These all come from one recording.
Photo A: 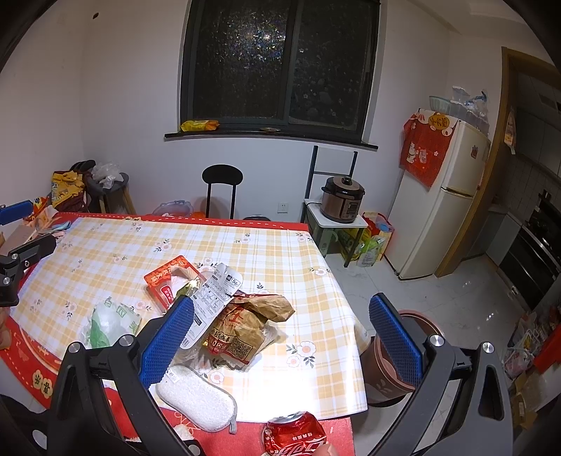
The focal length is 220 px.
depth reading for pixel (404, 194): 1.57 m.
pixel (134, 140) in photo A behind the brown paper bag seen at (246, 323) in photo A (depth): 0.80 m.
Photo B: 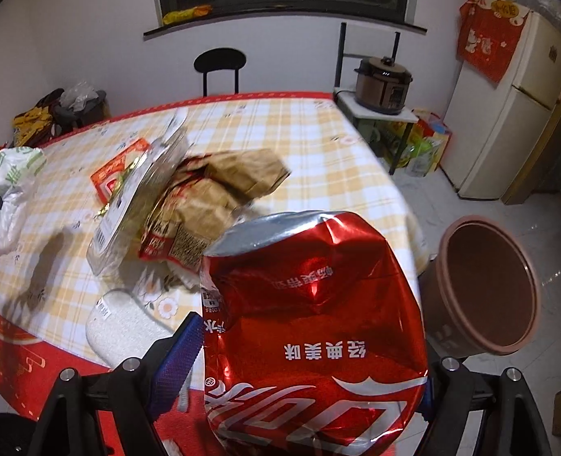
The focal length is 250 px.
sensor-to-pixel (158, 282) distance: 0.28 m.
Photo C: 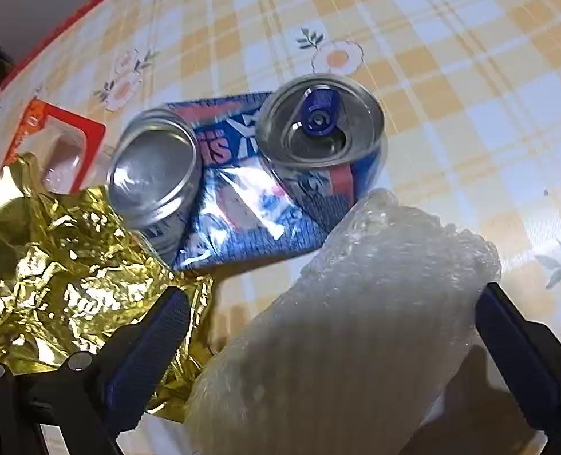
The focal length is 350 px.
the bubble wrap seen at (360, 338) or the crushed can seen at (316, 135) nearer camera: The bubble wrap.
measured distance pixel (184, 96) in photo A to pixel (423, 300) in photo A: 2.39 m.
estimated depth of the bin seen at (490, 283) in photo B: 0.39 m.
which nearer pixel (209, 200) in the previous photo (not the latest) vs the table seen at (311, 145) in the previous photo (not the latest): Pixel (209, 200) in the previous photo (not the latest).
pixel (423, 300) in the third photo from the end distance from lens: 1.44 m.
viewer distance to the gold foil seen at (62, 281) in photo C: 0.14 m.
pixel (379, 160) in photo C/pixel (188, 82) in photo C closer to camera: Pixel (379, 160) in photo C.
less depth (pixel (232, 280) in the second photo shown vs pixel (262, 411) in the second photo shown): Pixel (262, 411) in the second photo shown.
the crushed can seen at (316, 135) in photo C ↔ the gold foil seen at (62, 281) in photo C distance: 0.14 m.
